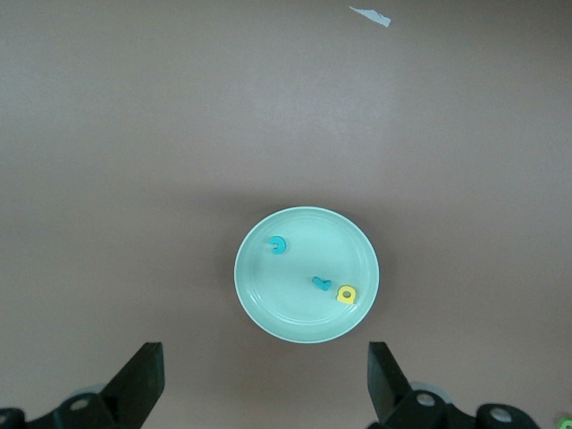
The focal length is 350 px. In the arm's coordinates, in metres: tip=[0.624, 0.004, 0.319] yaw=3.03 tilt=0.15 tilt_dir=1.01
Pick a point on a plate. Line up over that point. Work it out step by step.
Plate: pixel (298, 249)
Spot straight below the gripper: (295, 214)
Offset right in the picture: about 0.004 m
Offset up in the picture: about -0.054 m
Picture right, in the arm's axes = (cos(yaw), sin(yaw)) = (cos(3.03), sin(3.03)) = (-0.994, 0.111)
Picture up, in the arm's axes = (-sin(yaw), cos(yaw)) = (-0.111, -0.994)
Move = offset right * picture right + offset up * picture up = 0.004 * (-0.994, 0.111) + (-0.054) * (-0.111, -0.994) = (0.002, 0.054) m
Goal = tip + move = (0.624, 0.004) + (0.002, 0.054) = (0.626, 0.058) m
Length of the move = sqrt(0.002^2 + 0.054^2) = 0.054 m
Already lined up (within 0.02 m)? 0.054 >= 0.02, so no
